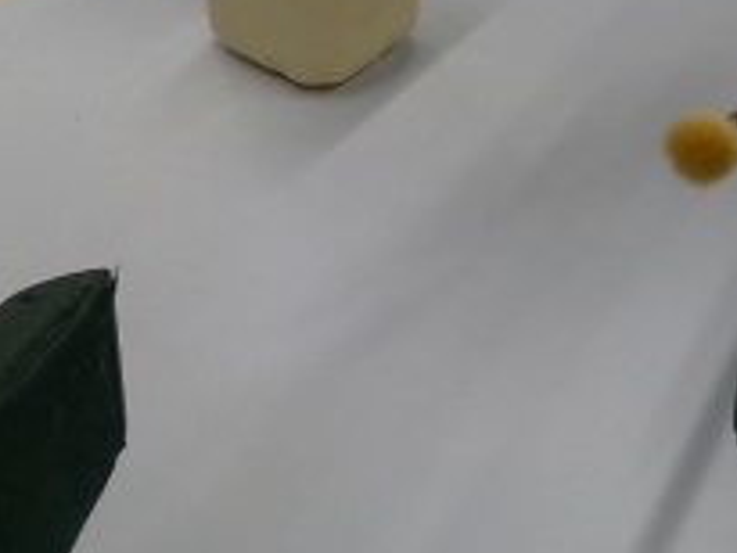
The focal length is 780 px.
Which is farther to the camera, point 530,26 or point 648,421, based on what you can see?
point 530,26

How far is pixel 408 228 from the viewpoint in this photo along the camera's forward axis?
299 mm

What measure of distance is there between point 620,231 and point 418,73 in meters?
0.125

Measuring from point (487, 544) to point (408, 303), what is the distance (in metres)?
0.088

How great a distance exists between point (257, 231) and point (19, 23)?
193 millimetres

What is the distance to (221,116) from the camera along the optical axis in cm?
34.0

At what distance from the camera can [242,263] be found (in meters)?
0.285

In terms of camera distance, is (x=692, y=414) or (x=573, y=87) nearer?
(x=692, y=414)

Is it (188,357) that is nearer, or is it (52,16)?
(188,357)

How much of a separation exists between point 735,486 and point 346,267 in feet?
0.471

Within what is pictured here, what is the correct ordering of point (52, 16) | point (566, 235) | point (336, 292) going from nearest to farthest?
point (336, 292)
point (566, 235)
point (52, 16)

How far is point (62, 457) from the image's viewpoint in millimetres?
80

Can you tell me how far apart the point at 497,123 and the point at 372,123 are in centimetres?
5.5

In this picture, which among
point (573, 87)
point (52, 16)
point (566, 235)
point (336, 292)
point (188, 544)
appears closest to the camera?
point (188, 544)

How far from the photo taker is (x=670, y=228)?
30.4 centimetres

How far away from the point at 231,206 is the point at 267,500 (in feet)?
0.405

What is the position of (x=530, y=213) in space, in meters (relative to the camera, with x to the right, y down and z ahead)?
(0.063, -0.025, 0.307)

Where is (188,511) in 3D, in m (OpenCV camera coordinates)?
(-0.052, 0.067, 0.223)

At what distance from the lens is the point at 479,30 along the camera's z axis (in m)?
0.392

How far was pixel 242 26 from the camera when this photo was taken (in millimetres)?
347

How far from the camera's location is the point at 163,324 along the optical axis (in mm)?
266

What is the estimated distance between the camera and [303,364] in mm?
258

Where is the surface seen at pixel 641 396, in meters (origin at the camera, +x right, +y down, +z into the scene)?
(0.088, 0.039, 0.254)
